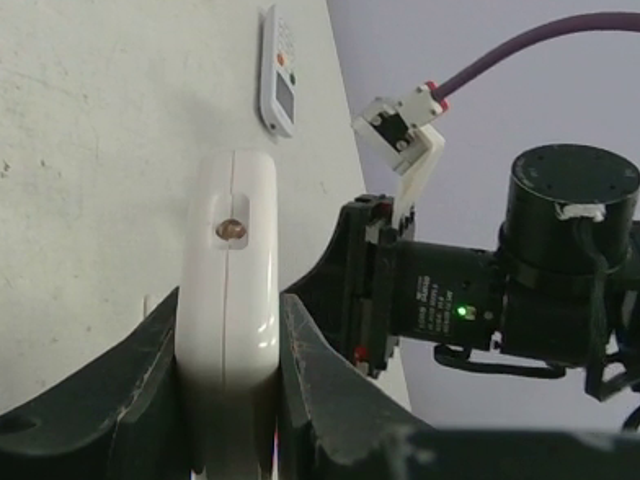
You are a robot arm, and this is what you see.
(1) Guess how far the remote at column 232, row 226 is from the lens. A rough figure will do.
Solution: 0.11 m
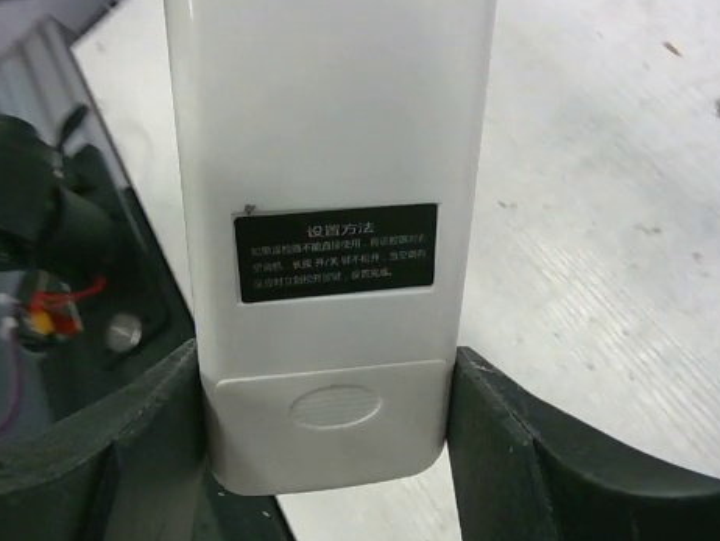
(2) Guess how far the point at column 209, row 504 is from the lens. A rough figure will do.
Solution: 0.38 m
